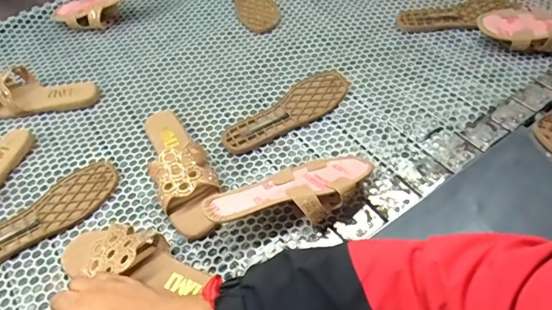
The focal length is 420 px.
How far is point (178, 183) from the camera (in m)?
0.607
